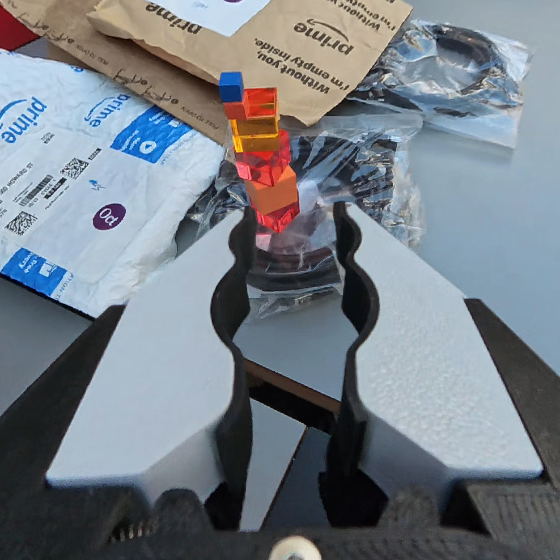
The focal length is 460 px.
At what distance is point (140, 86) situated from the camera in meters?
0.389

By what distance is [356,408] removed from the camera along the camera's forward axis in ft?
0.241

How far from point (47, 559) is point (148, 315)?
4.4 centimetres

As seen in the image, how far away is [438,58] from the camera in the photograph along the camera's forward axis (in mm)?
416

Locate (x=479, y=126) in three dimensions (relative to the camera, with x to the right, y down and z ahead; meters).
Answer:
(0.171, -0.133, 0.374)

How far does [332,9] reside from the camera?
433mm

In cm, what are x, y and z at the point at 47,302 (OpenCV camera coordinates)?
(-16.6, 1.4, 34.0)

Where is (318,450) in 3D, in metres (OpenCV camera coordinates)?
(0.023, 0.096, 0.266)

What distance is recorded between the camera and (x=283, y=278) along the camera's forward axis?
285mm

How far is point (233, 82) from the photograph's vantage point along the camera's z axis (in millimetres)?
214

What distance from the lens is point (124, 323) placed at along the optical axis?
9.1 centimetres

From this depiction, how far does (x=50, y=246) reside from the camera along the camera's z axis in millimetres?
332

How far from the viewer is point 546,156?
0.356 m
